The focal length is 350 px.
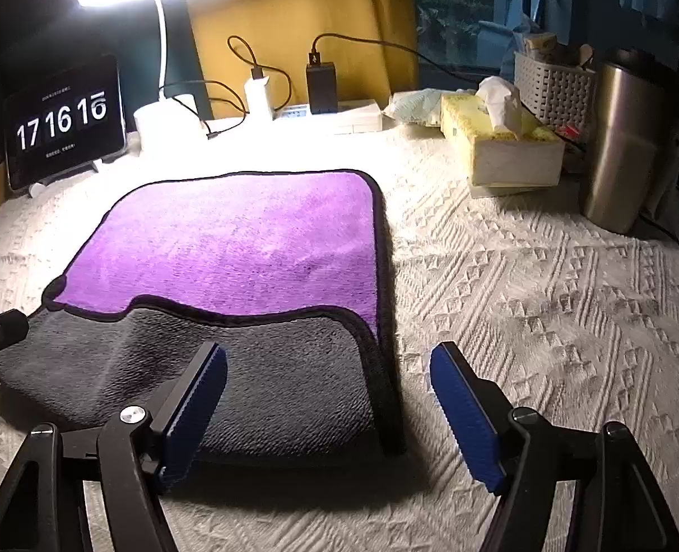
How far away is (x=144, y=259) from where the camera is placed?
10.41 inches

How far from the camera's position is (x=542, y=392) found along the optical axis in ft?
0.538

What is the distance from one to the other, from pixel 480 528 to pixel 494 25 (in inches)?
109.35

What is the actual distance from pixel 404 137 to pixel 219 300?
31.7 cm

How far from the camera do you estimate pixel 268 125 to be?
419 mm

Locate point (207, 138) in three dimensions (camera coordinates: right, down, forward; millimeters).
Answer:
(-193, -199, 447)

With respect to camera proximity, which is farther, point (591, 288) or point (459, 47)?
point (459, 47)

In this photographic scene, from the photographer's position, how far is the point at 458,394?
93 millimetres

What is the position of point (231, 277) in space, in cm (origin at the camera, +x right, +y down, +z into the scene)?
(-7.9, 0.1, 24.4)

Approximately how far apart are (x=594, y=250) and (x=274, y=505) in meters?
0.299

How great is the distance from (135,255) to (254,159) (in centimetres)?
18.9

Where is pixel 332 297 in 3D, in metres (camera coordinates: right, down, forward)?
(-0.005, 0.014, 0.225)

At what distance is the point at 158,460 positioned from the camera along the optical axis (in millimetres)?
63

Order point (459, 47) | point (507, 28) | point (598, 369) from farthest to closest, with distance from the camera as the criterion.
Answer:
point (459, 47)
point (507, 28)
point (598, 369)

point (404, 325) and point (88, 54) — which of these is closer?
point (404, 325)

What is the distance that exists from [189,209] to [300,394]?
9.35 inches

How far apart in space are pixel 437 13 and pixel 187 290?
107.04 inches

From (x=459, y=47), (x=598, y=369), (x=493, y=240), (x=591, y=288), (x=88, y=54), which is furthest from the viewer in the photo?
(x=459, y=47)

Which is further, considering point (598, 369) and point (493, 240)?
point (493, 240)

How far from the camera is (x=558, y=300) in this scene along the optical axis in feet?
0.678

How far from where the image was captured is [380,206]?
297 millimetres

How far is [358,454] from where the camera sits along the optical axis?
0.460ft

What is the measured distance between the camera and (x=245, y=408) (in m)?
0.157
